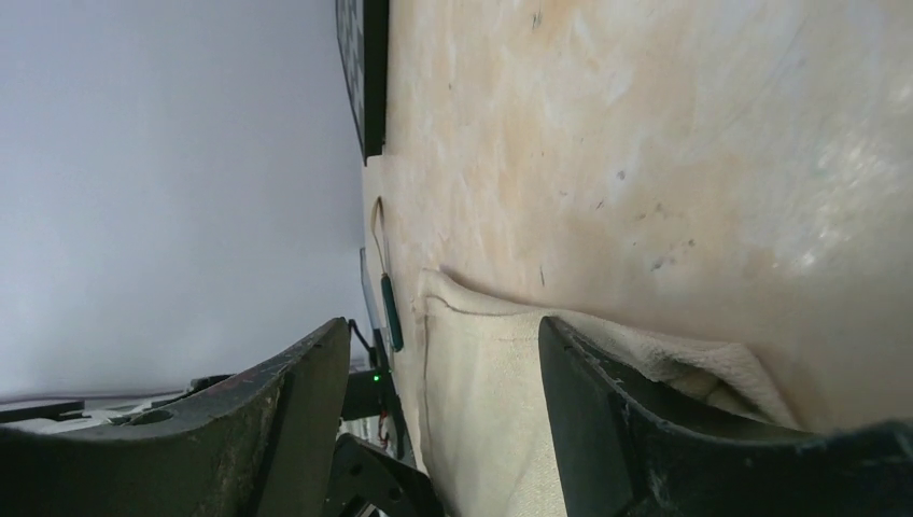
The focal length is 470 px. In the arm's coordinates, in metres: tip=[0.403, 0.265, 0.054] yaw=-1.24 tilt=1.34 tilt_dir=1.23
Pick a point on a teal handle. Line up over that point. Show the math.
Teal handle: pixel (384, 279)
Spot straight below the gripper: (551, 315)
Offset right in the picture ≈ -0.372 m
Offset up in the picture ≈ -0.080 m, after correcting for the viewing angle (in raw pixels, the point is above the landing spot)
Picture right, in the arm's axes = (cos(yaw), sin(yaw)) = (cos(-1.24), sin(-1.24)) = (0.325, -0.946)
Picture up, in the arm's axes = (-sin(yaw), cos(yaw)) = (0.946, 0.325)
Move = offset right × picture right + offset up × picture up = -0.372 × (0.325, -0.946) + (-0.080) × (0.946, 0.325) = (-0.197, 0.326) m
Target = tip + move = (0.403, 0.265) + (-0.197, 0.326) = (0.206, 0.591) m
Distance to move = √((-0.197)² + 0.326²) = 0.381 m
Lined up before the move (within 0.02 m)? 0.381 ≥ 0.02, so no
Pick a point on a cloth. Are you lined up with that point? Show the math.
Cloth: pixel (483, 415)
Spot straight below the gripper: (551, 315)
Offset right in the picture ≈ -0.051 m
Offset up in the picture ≈ -0.066 m
Picture right, in the arm's axes = (cos(yaw), sin(yaw)) = (cos(-1.24), sin(-1.24)) = (0.325, -0.946)
Picture up, in the arm's axes = (-sin(yaw), cos(yaw)) = (0.946, 0.325)
Move = offset right × picture right + offset up × picture up = -0.051 × (0.325, -0.946) + (-0.066) × (0.946, 0.325) = (-0.079, 0.027) m
Target = tip + move = (0.403, 0.265) + (-0.079, 0.027) = (0.324, 0.292) m
Distance to move = √((-0.079)² + 0.027²) = 0.083 m
Lined up (within 0.02 m)? 0.083 ≥ 0.02, so no
